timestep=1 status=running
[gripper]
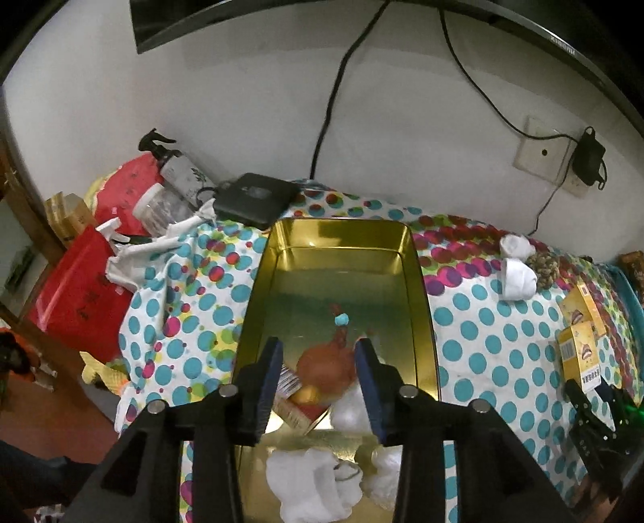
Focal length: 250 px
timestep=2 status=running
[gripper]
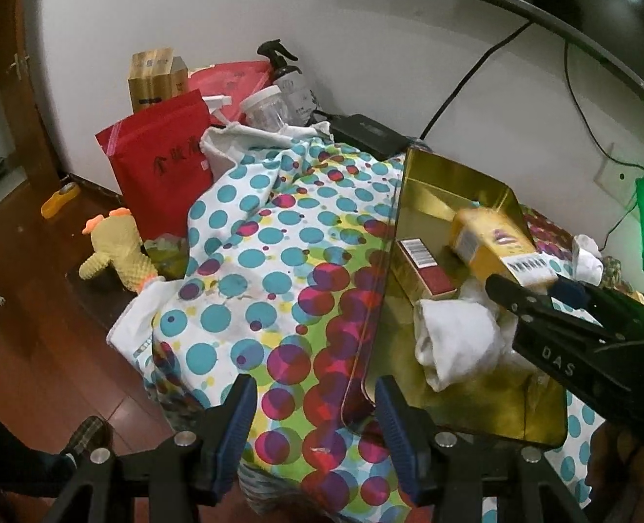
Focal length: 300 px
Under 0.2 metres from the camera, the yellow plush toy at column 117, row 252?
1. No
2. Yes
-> 1.
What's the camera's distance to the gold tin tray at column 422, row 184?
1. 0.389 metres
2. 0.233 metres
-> 1.
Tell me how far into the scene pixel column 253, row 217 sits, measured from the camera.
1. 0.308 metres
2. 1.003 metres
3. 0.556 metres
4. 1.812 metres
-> 1.
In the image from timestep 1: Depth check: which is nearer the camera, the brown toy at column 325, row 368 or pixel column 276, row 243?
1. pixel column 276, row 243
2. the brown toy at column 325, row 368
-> 2.
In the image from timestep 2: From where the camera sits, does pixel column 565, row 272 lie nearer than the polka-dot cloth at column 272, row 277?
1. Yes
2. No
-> 2.
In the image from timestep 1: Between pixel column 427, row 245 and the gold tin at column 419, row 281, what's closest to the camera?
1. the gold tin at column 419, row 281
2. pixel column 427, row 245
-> 1.
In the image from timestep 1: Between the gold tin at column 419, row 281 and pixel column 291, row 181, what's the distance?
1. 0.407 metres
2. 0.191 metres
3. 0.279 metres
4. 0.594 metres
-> 3.
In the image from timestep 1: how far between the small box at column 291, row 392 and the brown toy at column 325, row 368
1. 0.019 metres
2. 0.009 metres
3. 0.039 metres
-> 3.
